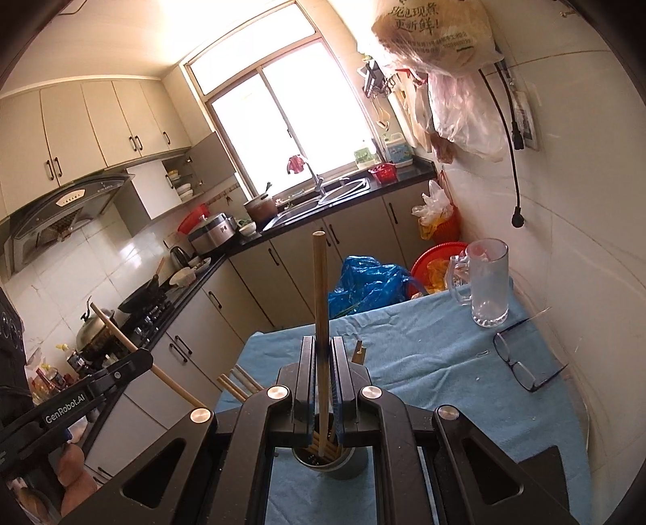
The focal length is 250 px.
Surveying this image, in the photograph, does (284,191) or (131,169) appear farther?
(284,191)

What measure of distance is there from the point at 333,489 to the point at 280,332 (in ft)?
1.480

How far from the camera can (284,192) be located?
1.986 m

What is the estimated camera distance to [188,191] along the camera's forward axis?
181.2cm

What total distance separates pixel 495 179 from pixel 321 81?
5.278 feet

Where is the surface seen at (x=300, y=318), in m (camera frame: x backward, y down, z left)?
(-1.845, 0.297, 0.134)

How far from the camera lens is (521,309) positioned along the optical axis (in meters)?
0.366

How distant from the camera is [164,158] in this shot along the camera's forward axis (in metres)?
1.498

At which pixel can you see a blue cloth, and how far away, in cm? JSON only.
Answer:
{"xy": [424, 355], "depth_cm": 41.3}

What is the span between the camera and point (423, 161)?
1.289m

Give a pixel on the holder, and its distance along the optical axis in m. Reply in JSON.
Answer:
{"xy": [329, 460], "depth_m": 0.243}

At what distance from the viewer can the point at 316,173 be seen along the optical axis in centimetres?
185.2

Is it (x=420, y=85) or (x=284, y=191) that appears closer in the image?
(x=420, y=85)

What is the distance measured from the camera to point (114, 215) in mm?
1283

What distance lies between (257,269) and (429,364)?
143.3 cm

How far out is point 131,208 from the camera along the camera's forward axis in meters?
1.294

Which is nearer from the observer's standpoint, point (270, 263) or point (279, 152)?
point (270, 263)

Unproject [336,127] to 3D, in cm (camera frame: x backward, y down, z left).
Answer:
(-164.0, -116.1, -13.9)

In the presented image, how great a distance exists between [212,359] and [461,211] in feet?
4.879
